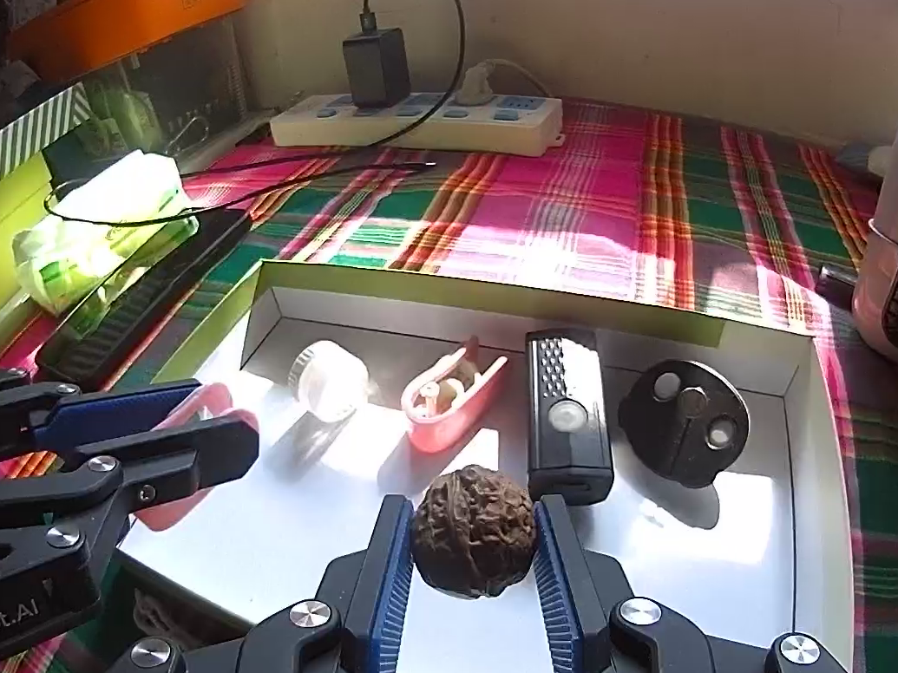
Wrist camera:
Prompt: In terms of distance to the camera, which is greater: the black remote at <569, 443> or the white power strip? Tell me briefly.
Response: My answer is the white power strip.

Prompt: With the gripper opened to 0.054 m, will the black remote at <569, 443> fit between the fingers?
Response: yep

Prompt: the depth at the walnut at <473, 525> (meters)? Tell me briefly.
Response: 0.107 m from the camera.

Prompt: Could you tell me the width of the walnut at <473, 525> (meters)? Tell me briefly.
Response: 0.026 m, roughly.

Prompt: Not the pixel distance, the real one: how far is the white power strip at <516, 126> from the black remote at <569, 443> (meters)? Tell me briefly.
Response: 0.279 m

